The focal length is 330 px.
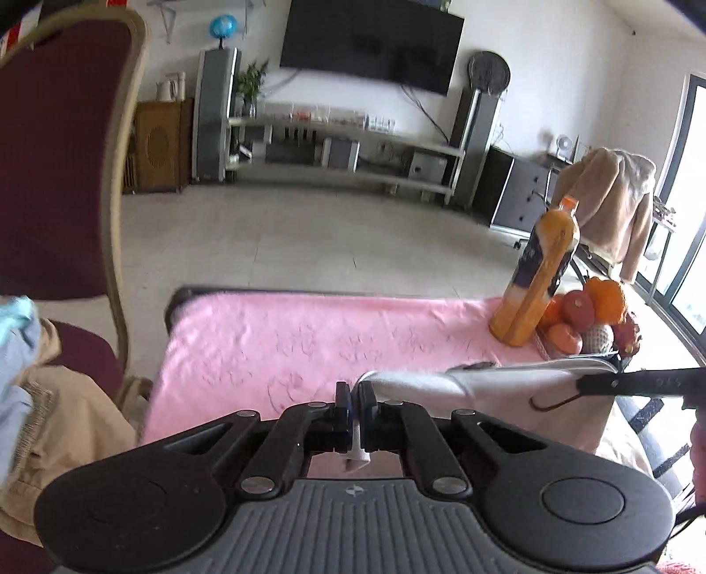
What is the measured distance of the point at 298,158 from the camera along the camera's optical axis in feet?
6.743

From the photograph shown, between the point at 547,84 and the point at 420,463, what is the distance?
9.808 feet

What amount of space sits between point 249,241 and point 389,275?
65.2cm

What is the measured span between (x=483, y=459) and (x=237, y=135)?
231.1cm

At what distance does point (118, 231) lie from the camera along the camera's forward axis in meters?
0.343

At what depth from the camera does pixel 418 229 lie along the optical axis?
166.1 cm

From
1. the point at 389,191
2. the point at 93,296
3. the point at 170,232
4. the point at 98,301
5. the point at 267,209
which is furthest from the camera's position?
the point at 389,191

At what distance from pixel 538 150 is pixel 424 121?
1051 millimetres

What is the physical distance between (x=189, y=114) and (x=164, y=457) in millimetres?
2263

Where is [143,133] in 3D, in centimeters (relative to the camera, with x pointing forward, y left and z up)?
(152.3, 133.1, 113.5)

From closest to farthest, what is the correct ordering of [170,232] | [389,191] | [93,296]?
[93,296]
[170,232]
[389,191]

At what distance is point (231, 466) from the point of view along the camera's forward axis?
7.0cm

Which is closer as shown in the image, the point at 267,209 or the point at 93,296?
the point at 93,296

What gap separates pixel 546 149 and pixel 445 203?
4.103 feet

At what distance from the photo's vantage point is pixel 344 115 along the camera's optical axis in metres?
1.876

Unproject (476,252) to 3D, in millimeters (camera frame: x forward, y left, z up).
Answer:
(1558, -607, 307)

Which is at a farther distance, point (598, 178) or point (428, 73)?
point (428, 73)

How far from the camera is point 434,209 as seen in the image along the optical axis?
189.2 cm

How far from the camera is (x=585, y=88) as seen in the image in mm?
1810

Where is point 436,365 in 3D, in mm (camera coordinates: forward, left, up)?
(433, -109, -70)

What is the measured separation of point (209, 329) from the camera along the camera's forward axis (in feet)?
1.469

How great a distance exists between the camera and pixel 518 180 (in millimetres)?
2014

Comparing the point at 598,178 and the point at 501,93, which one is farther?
the point at 501,93
